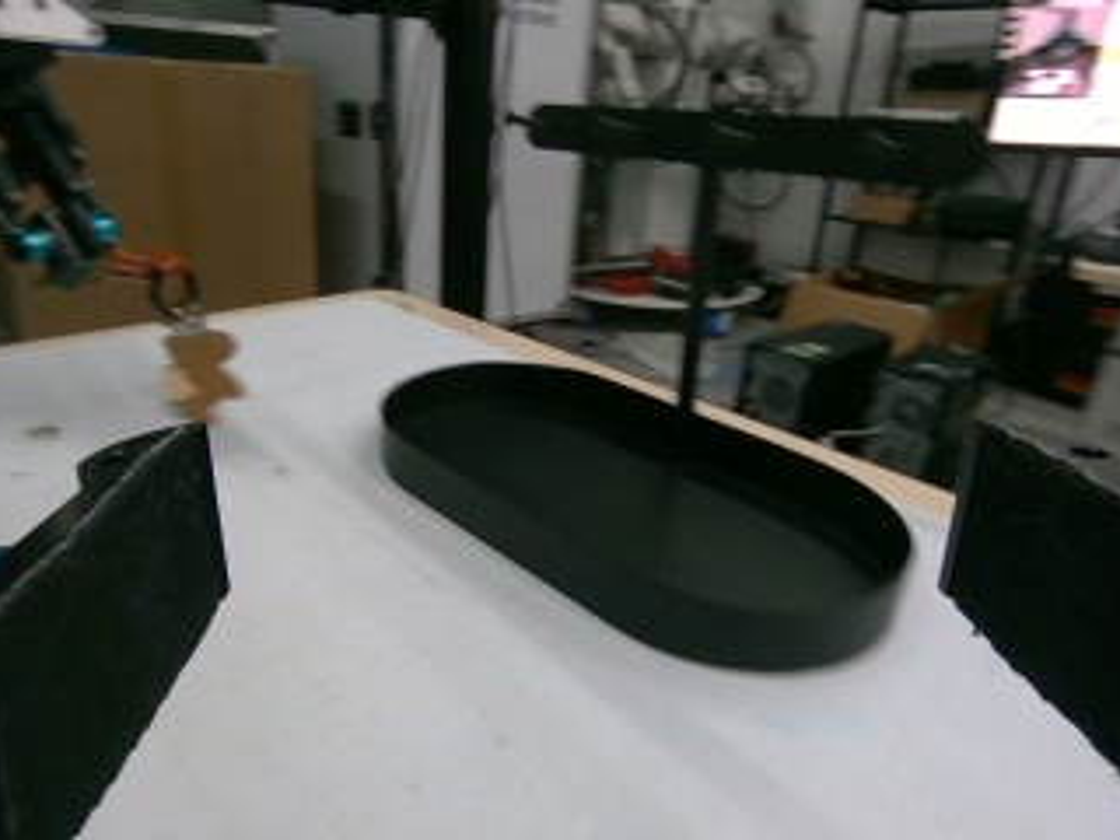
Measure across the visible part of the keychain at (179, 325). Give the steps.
Actual size ≈ 8.2 cm
Endpoints: (146, 255), (216, 400)
Size in pixels = √((216 - 146)² + (400 - 255)²) = 161 px
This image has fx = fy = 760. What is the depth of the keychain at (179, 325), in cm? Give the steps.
Depth = focal length · actual size / size in pixels = 760 · 8.2 / 161 = 38.7 cm
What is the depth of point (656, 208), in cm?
331.1
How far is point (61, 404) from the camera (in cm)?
49.8
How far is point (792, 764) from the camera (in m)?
0.244
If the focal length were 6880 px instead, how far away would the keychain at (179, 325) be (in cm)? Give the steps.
Depth = focal length · actual size / size in pixels = 6880 · 8.2 / 161 = 350.4 cm
